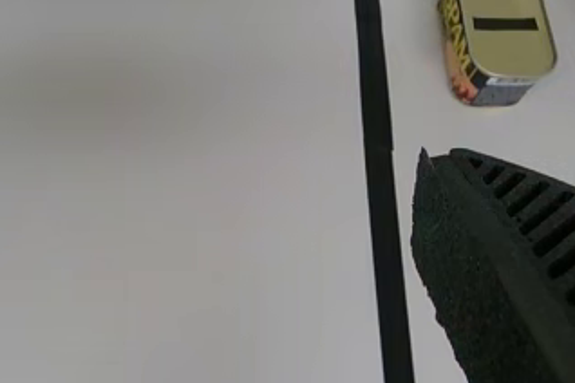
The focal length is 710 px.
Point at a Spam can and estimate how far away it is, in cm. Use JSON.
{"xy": [499, 44], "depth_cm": 45.8}
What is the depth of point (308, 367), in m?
0.42
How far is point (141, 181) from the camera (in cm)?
46.5
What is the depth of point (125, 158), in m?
0.47
